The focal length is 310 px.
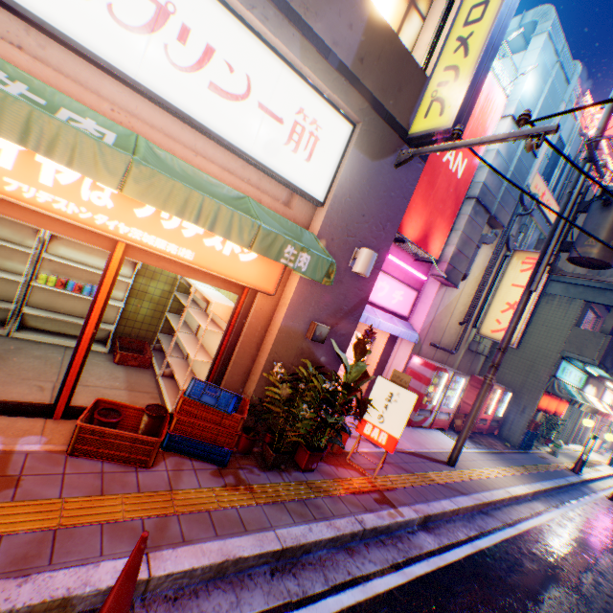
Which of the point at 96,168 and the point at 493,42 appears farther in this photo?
the point at 493,42

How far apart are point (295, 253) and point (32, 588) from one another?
3.62 metres

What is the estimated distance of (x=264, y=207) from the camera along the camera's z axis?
424 cm

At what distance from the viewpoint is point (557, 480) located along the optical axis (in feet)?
33.6

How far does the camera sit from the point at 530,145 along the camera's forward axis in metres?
3.55

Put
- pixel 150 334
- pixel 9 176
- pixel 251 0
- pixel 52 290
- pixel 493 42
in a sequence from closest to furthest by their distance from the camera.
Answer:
pixel 9 176, pixel 251 0, pixel 493 42, pixel 52 290, pixel 150 334

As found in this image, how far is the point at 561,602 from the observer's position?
15.2 feet

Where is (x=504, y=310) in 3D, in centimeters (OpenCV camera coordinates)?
(696, 15, 1078)

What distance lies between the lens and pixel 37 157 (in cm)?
307

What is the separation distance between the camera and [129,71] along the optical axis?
10.4 ft

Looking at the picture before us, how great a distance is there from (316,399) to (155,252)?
3.27 metres

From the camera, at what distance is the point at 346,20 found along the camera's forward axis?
13.6ft

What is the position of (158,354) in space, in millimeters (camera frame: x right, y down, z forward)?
(-3342, 1092, 6922)

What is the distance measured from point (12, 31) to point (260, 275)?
3512 mm

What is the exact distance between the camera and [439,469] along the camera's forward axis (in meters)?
7.14

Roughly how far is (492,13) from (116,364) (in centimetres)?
853

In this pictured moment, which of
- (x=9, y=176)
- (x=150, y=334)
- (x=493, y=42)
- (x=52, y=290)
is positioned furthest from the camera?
(x=150, y=334)

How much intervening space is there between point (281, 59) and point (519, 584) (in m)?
8.25

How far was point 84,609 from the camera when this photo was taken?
2.32 meters

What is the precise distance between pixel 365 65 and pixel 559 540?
991cm

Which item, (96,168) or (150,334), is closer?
(96,168)

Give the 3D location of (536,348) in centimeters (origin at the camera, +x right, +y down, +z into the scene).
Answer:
(979, 177, 1302)

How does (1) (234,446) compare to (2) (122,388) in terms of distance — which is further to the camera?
(2) (122,388)
